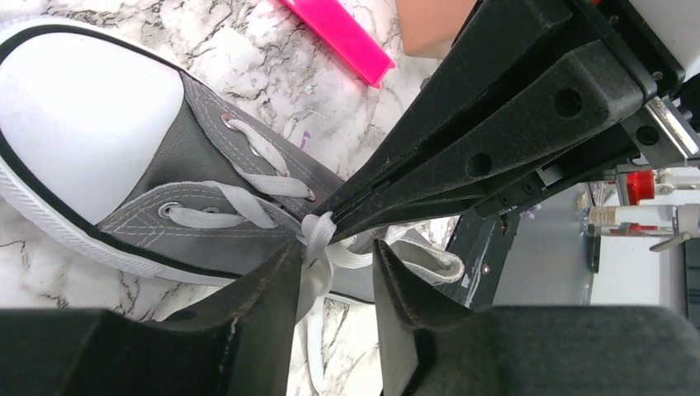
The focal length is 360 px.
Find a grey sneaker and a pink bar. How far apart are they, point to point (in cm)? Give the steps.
Grey sneaker: pixel (153, 177), depth ≈ 13.4 cm
Pink bar: pixel (338, 30), depth ≈ 25.1 cm
Gap across the image ≈ 12.9 cm
Depth gap = 25.1 − 13.4 = 11.7 cm
Straight-line distance = √(gap across the image² + depth gap²) = √(12.9² + 11.7²) = 17.4 cm
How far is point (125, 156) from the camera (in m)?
0.128
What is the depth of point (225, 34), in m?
0.206
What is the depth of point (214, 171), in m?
0.152
